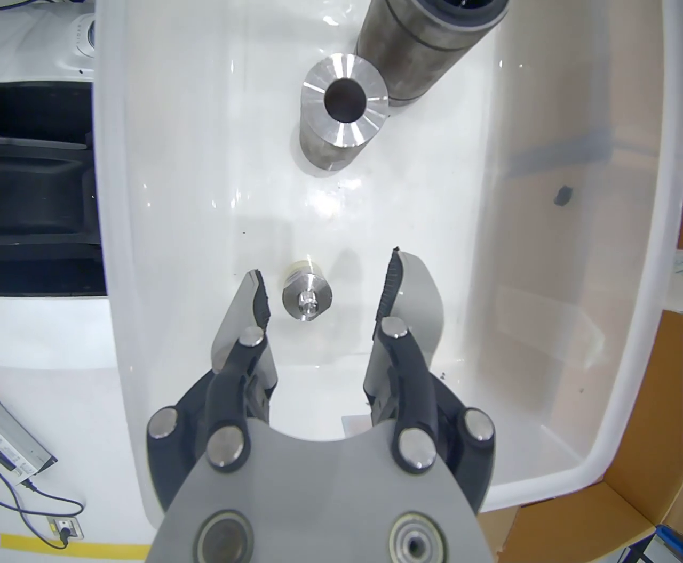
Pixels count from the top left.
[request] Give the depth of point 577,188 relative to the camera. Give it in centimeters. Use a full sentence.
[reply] Point 577,188 appears at a camera distance of 11.4 cm.
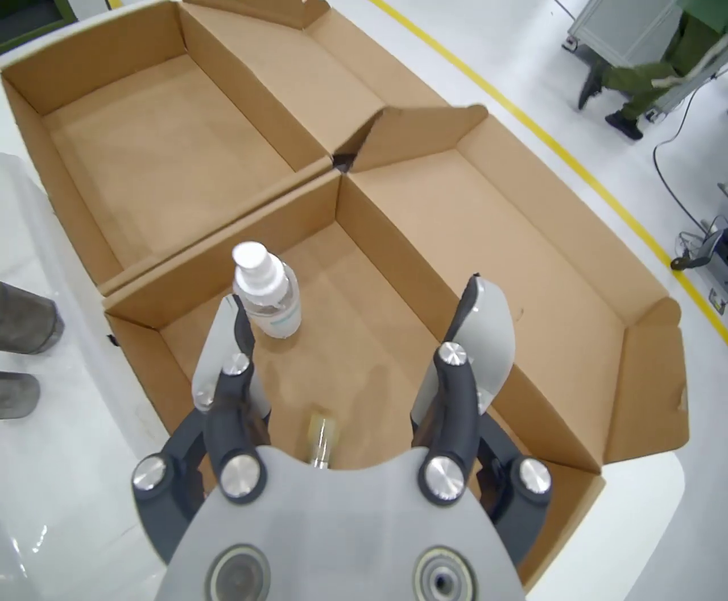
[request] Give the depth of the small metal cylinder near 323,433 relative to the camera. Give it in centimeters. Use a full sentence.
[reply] The small metal cylinder near 323,433 appears at a camera distance of 22.4 cm.
